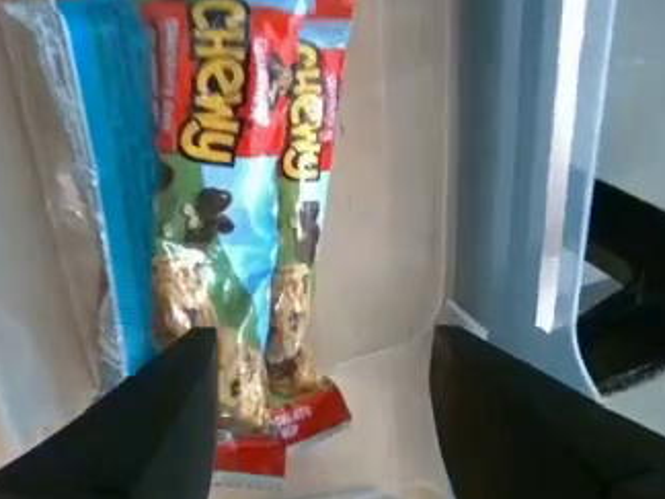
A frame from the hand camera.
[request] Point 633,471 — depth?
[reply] about 6.4 centimeters
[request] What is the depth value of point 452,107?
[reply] about 20.0 centimeters
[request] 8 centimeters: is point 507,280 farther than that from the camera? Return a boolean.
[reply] true
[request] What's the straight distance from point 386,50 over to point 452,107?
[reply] about 2.9 centimeters
